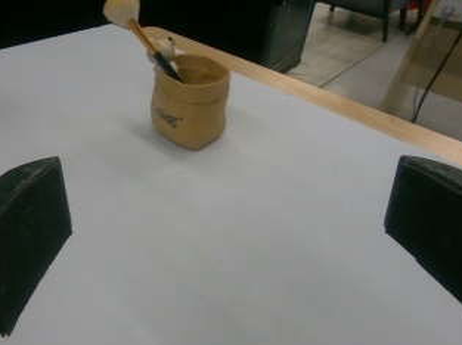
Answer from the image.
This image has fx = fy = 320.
the tan fabric cup width across:
76mm
the makeup brush observed depth:
273mm
the tan fabric cup depth (from camera):
311mm
